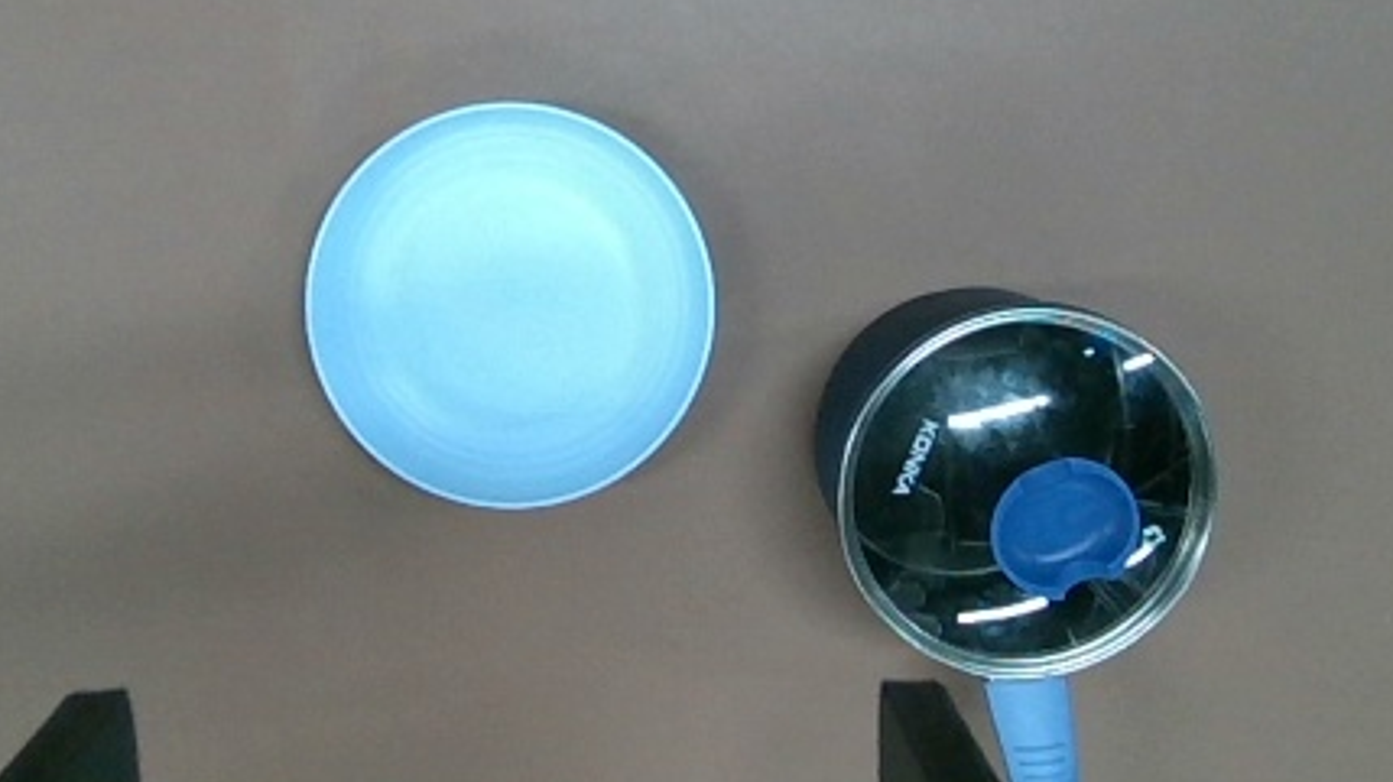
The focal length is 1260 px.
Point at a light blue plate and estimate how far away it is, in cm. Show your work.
Location: (508, 303)
Edge pixels: (306, 306), (712, 306)
Apparent size = 712 - 306 = 406 px
Actual size ≈ 20.0 cm
Depth = focal length · actual size / apparent size = 1260 · 20.0 / 406 = 62.1 cm
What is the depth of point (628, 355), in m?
0.643
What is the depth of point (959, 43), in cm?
63.1
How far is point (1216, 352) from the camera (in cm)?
65.1
